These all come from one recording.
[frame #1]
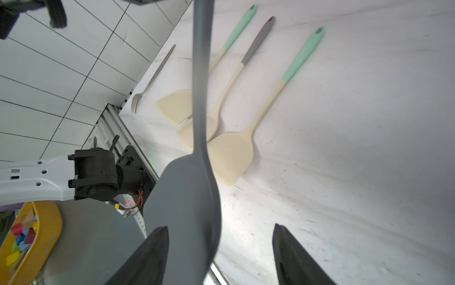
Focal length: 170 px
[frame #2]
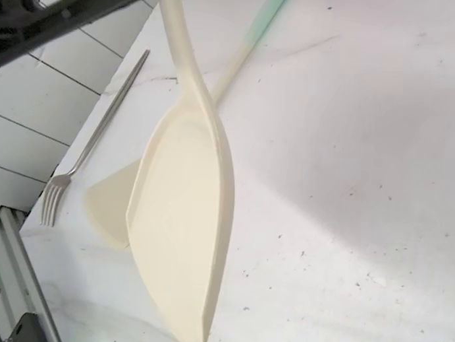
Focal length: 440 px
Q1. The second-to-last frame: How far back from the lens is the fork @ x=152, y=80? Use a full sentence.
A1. From the lens, the fork @ x=152, y=80 is about 0.477m away.

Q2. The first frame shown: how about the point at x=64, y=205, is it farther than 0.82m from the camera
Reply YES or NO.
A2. NO.

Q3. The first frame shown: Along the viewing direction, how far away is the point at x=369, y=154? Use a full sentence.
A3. Judging by eye, the point at x=369, y=154 is 0.250m from the camera.

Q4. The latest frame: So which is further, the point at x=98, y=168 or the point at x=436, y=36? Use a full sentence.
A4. From the camera's viewpoint, the farther of the point at x=98, y=168 and the point at x=436, y=36 is the point at x=98, y=168.

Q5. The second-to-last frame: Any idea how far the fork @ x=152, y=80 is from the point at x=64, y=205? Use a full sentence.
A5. The distance separating the fork @ x=152, y=80 and the point at x=64, y=205 is roughly 0.495m.

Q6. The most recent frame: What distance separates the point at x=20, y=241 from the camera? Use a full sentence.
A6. The point at x=20, y=241 sits 0.597m from the camera.

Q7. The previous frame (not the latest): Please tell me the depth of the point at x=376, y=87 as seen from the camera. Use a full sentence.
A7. The point at x=376, y=87 sits 0.262m from the camera.

